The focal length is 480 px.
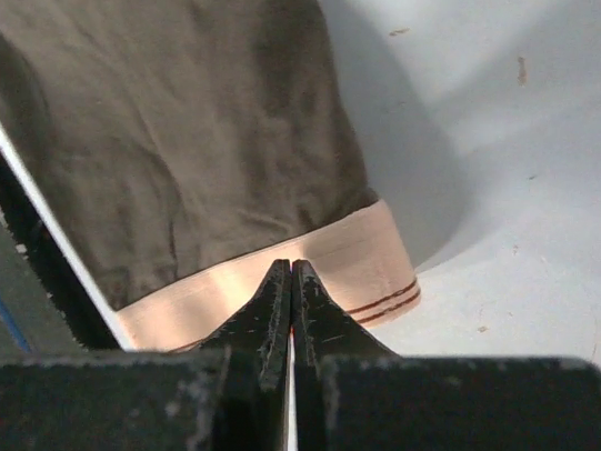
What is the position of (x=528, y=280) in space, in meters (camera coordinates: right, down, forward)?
(0.072, 0.017, 0.152)

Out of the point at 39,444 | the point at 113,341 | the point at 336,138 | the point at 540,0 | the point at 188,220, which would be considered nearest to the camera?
the point at 39,444

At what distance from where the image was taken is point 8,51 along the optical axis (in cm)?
21.2

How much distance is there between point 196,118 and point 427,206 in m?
0.090

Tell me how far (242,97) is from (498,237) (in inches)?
3.80

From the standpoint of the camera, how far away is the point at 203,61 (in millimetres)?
167

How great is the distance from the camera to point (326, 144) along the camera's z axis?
0.524 ft

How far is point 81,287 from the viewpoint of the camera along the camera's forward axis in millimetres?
278

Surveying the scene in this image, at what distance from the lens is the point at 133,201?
0.210 metres

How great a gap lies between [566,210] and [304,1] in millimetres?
102

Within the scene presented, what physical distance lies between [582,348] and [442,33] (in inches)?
4.19

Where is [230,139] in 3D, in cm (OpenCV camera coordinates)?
(-2.5, -3.1, 17.2)

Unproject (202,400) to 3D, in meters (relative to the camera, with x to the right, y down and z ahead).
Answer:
(-0.007, 0.012, 0.032)

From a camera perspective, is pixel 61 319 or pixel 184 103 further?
pixel 61 319

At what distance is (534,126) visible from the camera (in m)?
0.136

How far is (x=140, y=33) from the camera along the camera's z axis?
0.579 ft

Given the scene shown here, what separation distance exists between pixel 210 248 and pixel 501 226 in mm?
110

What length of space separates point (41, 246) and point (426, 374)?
0.979 feet

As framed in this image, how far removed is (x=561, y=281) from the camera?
147 millimetres

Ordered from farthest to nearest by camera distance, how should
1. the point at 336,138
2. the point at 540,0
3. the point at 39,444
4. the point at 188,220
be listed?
the point at 188,220 > the point at 336,138 > the point at 540,0 > the point at 39,444

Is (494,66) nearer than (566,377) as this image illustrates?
No

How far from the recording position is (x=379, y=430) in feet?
0.102

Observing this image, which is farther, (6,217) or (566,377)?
(6,217)
